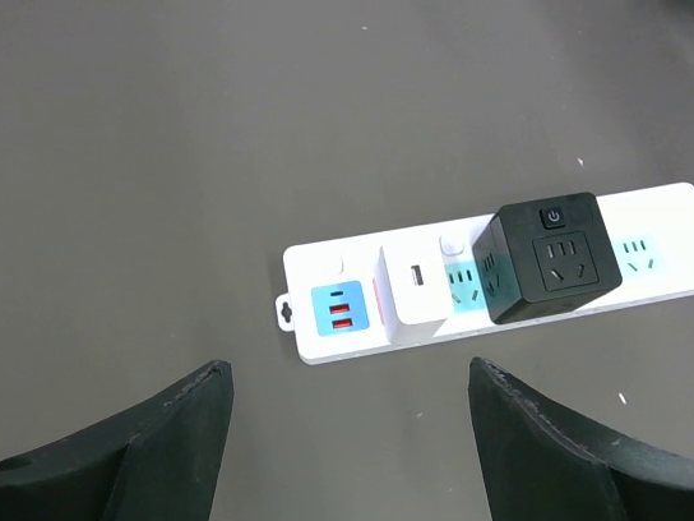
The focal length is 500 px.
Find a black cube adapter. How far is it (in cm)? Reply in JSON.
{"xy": [549, 263], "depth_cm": 27.5}
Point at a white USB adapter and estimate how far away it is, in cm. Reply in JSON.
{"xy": [416, 295], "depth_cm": 27.3}
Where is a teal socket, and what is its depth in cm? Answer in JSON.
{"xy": [634, 249], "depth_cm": 34.2}
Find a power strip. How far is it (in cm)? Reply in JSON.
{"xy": [688, 244], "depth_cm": 34.4}
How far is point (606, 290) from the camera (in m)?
0.274
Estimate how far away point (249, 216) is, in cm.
37.8
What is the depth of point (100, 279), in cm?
36.3
